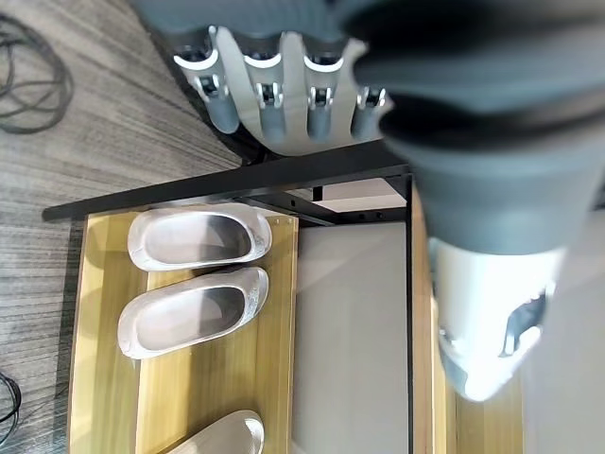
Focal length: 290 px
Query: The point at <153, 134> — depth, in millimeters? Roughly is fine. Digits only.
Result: 664
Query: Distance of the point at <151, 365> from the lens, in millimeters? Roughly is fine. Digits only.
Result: 389
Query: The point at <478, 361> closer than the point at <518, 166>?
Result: no
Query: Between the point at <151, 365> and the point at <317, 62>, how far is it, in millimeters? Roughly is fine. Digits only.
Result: 418
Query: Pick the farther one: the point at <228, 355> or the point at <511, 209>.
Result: point at <228, 355>
